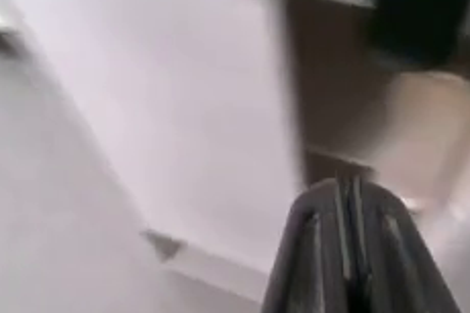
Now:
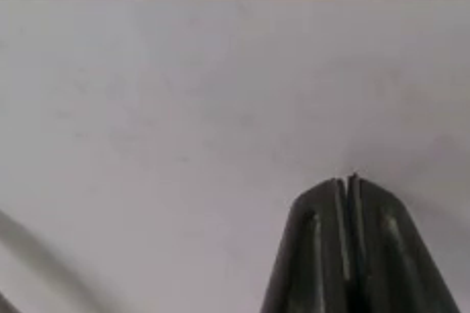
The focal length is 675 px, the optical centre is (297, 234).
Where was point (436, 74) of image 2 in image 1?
out of view
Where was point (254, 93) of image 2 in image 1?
out of view
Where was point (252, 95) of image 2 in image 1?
out of view
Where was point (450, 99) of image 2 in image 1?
out of view
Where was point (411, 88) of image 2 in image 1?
out of view
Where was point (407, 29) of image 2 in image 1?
out of view
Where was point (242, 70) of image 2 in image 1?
out of view
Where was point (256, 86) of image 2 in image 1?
out of view
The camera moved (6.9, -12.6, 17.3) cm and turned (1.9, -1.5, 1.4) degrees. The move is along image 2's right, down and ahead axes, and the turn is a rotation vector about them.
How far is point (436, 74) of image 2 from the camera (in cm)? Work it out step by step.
Same point in image 1: out of view, so can't triangulate
Depth: about 11.0 cm
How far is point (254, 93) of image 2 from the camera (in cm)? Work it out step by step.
Same point in image 1: out of view, so can't triangulate
Depth: about 12.1 cm
